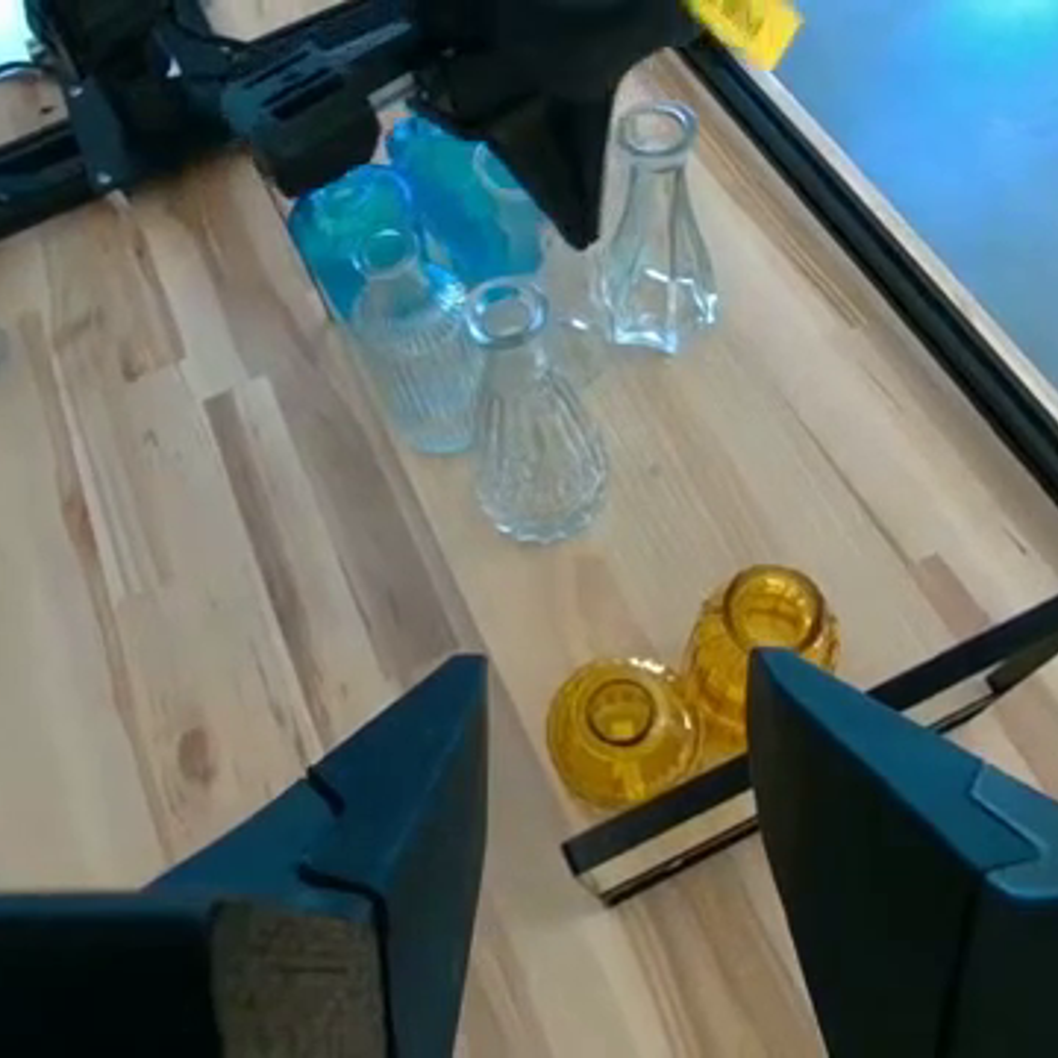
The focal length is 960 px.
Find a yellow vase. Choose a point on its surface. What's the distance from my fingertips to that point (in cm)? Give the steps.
Where the fingertips would meet: at (621, 690), depth ≈ 10.9 cm
Yellow vase: at (618, 730), depth ≈ 34.7 cm
Ahead = object depth - fingertip depth = 34.7 - 10.9 = 23.8 cm
Right of the fingertips ≈ 2.2 cm
Down from the fingertips ≈ 5.5 cm
Distance = √(ahead² + right² + down²) = √(23.8² + 2.2² + 5.5²) = 24.5 cm
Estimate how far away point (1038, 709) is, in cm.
46.2
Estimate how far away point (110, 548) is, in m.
0.572
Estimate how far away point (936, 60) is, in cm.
184.4
